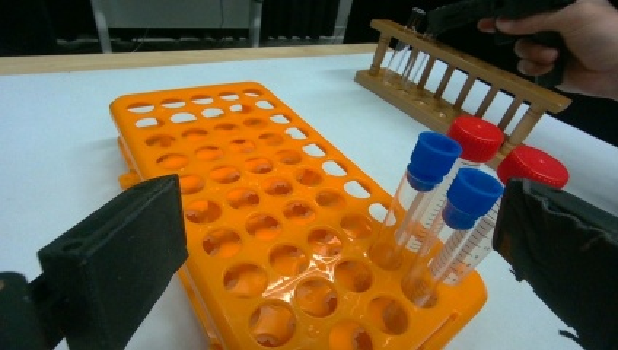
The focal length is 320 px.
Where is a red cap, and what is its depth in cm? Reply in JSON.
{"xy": [480, 136], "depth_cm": 12.3}
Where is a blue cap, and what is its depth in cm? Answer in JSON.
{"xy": [475, 191], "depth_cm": 10.6}
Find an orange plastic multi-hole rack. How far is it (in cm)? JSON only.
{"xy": [289, 288], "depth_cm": 13.6}
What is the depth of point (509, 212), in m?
0.079
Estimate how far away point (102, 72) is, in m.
0.349
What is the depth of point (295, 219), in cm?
17.4
